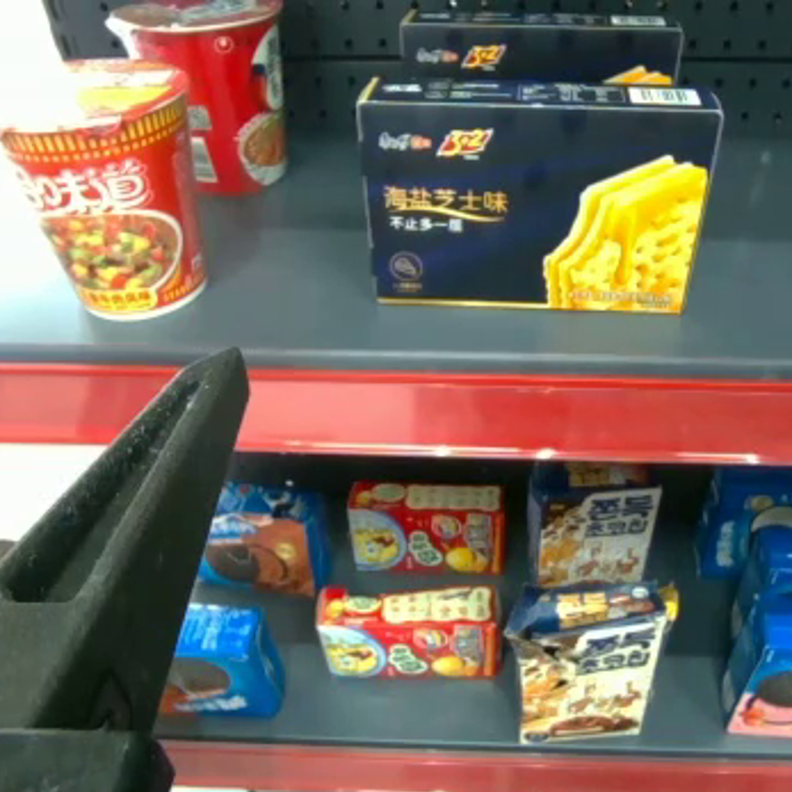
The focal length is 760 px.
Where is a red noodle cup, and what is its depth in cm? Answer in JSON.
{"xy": [99, 151], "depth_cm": 31.4}
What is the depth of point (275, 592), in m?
0.726
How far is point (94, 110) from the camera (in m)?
0.313
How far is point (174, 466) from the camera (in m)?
0.100
